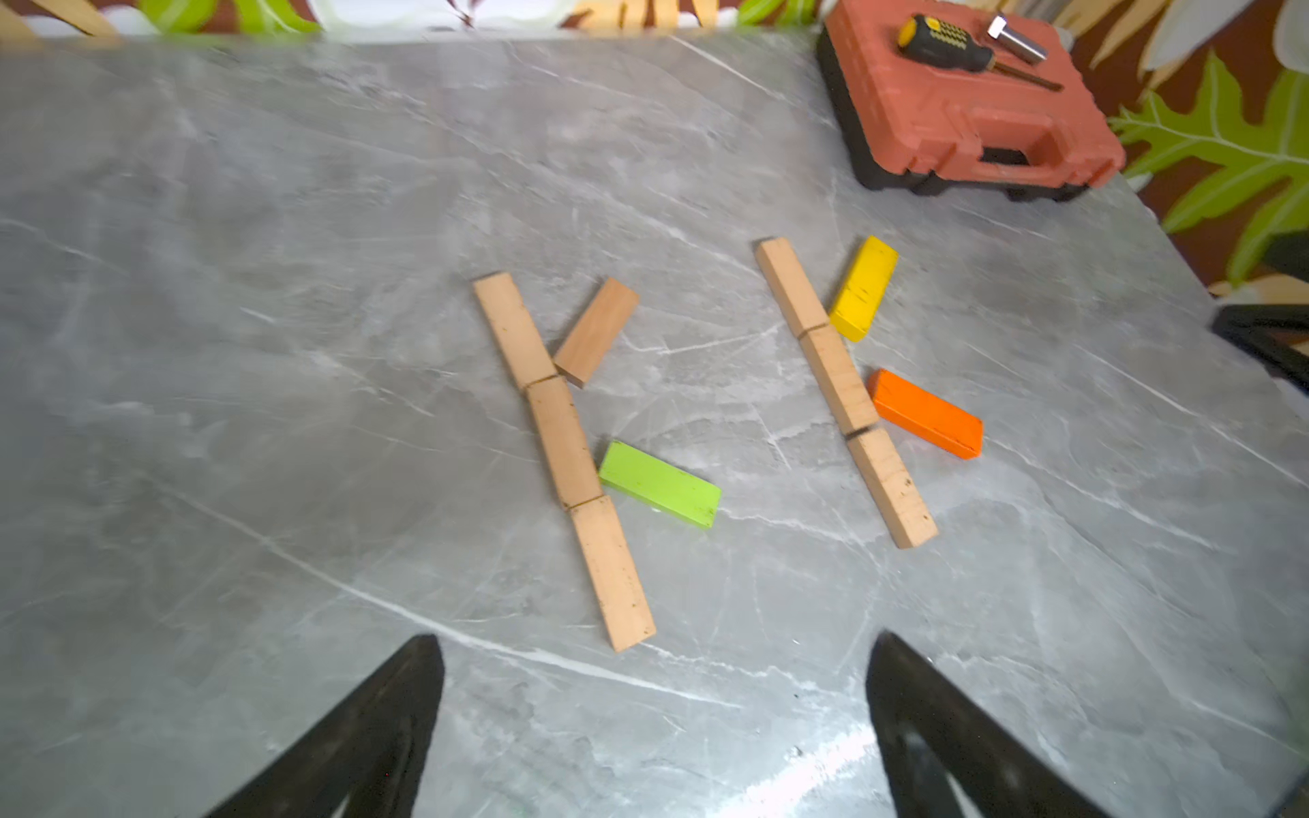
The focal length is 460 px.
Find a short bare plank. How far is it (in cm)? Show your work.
Location: (596, 331)
Edge pixels: (565, 376), (624, 286)
Span in pixels = √((624 − 565)² + (376 − 286)²) = 108 px
Physical span ≈ 7.5 cm
Distance from the camera = focal length × physical span / span in pixels = 460 × 7.5 / 108 = 31.9 cm
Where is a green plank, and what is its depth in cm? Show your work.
Location: (659, 483)
Edge pixels: (602, 458), (717, 510)
Span in pixels = √((717 − 602)² + (510 − 458)²) = 126 px
Physical span ≈ 7.7 cm
Distance from the camera = focal length × physical span / span in pixels = 460 × 7.7 / 126 = 28.1 cm
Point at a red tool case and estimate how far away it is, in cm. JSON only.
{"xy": [955, 120], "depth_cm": 39.5}
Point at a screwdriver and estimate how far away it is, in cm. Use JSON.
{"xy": [950, 43], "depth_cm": 39.5}
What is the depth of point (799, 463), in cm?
32.1
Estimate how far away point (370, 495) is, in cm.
25.6
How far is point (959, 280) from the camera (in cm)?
41.7
